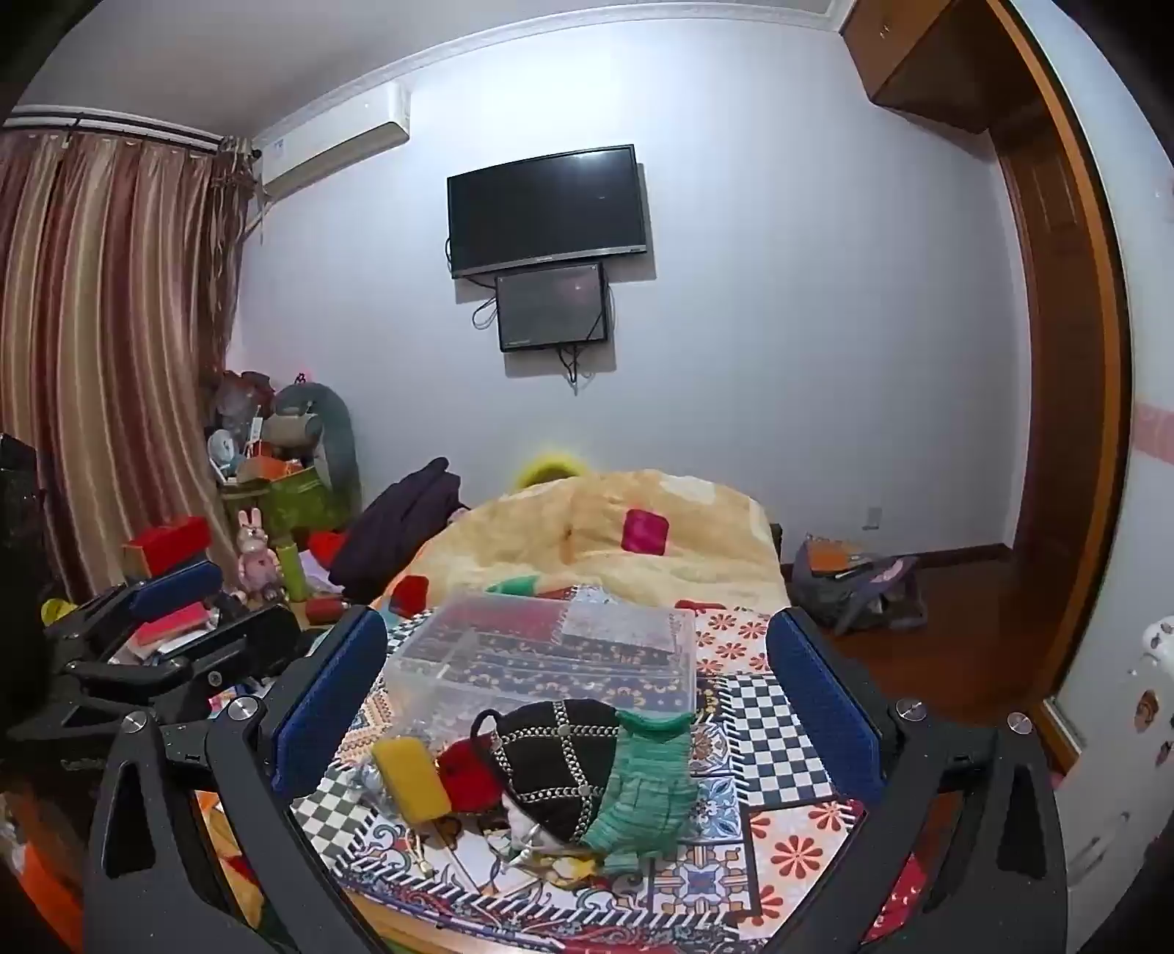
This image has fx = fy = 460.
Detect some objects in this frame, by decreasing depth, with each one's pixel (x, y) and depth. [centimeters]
1. wall-mounted television: [567, 206], 135.2 cm
2. white air conditioner: [373, 121], 129.3 cm
3. red cloth: [323, 546], 117.9 cm
4. pink bunny toy: [259, 574], 101.2 cm
5. dark purple jacket: [387, 535], 94.8 cm
6. beige blanket: [645, 537], 81.8 cm
7. red cloth: [409, 597], 77.8 cm
8. clear plastic box: [476, 653], 47.0 cm
9. red cloth: [471, 787], 25.4 cm
10. yellow sponge: [408, 771], 24.4 cm
11. green ruffled fabric: [650, 792], 22.2 cm

